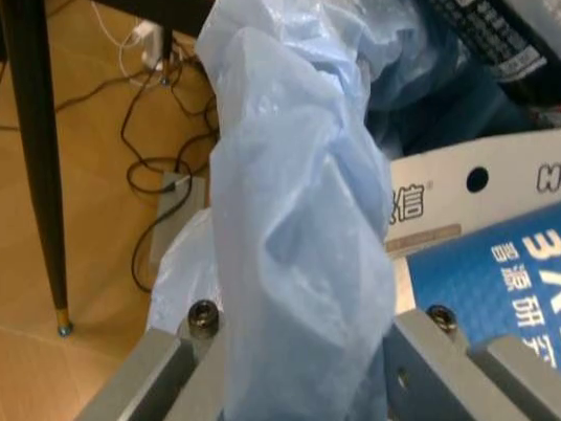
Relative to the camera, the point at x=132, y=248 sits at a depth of 986 mm.
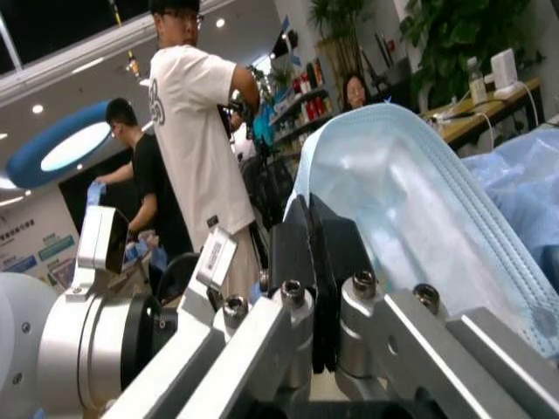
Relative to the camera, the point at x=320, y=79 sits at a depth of 3069 mm.
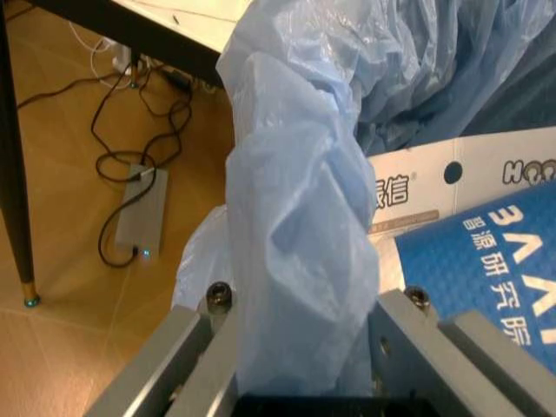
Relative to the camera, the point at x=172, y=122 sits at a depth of 1240 mm.
